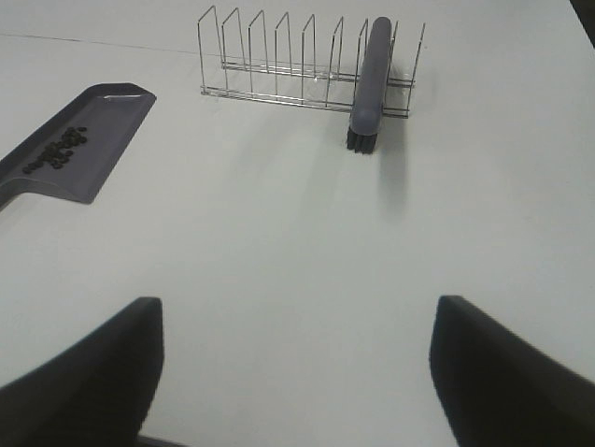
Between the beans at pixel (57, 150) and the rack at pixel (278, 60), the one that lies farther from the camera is the rack.
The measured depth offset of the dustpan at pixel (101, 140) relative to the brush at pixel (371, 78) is 90 mm.
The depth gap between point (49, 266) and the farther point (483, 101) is 206 mm.
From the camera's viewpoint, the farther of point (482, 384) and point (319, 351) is point (319, 351).
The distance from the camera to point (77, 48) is 754 mm.
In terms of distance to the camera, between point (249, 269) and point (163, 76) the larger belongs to point (163, 76).
